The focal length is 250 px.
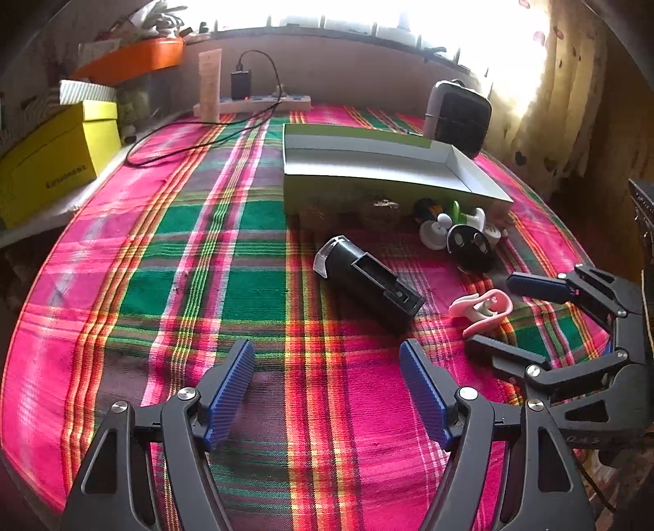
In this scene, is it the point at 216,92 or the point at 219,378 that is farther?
the point at 216,92

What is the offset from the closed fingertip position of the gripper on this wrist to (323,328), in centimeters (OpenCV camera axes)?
(-0.2, -0.7, 0.6)

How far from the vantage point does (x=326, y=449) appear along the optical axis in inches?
3.71

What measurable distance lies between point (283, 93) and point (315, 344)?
0.55 metres

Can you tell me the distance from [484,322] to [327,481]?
0.12 metres

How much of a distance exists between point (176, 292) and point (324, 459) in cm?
12.7

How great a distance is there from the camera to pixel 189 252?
0.16m

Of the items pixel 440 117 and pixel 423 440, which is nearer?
pixel 423 440

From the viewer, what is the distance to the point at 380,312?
13.4 centimetres

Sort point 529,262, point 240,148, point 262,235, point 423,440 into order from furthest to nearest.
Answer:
1. point 240,148
2. point 529,262
3. point 262,235
4. point 423,440

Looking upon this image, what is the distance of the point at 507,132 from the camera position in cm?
59.4

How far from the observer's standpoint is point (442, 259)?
18.5cm

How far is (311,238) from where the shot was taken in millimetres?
183

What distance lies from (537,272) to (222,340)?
0.29 meters

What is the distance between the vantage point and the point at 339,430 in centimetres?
10.1

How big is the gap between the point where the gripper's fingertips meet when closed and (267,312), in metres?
0.04

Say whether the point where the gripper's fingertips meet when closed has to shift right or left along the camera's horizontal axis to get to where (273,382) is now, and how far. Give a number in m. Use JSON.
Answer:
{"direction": "left", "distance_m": 0.026}

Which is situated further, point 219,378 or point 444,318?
point 444,318

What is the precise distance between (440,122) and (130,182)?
0.47 metres

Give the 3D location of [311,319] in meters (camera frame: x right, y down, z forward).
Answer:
(-0.009, 0.023, 0.140)

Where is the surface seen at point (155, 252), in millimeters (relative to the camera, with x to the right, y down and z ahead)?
(-128, -19, 156)

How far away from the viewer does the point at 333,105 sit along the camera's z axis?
0.52 meters

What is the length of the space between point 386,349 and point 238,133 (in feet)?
1.18

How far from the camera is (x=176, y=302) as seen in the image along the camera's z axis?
0.13 meters

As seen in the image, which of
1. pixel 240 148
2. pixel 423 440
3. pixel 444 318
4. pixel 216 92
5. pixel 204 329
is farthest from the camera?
pixel 216 92

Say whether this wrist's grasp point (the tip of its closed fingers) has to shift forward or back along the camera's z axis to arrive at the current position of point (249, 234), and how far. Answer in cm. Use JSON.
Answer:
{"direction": "forward", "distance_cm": 4.8}

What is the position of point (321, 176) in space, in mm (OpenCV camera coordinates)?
(-4, -76, 178)
